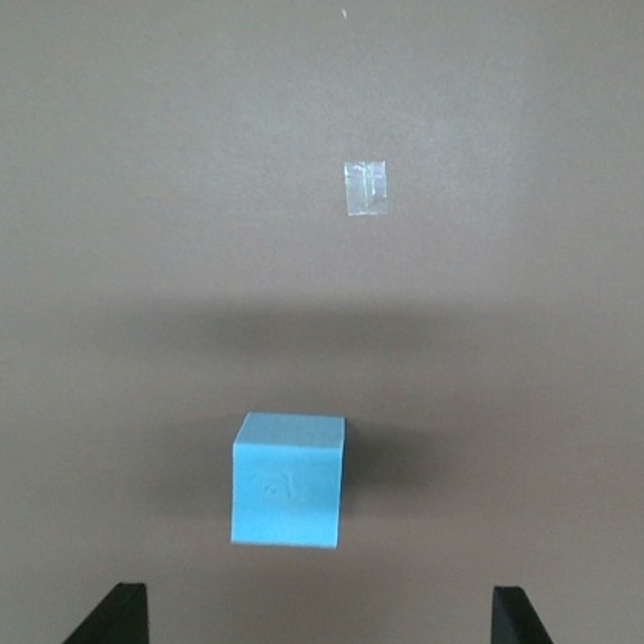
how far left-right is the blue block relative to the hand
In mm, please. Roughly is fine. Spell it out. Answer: Left by twenty-nine millimetres
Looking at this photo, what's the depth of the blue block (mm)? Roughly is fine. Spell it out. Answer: Three hundred twenty-four millimetres
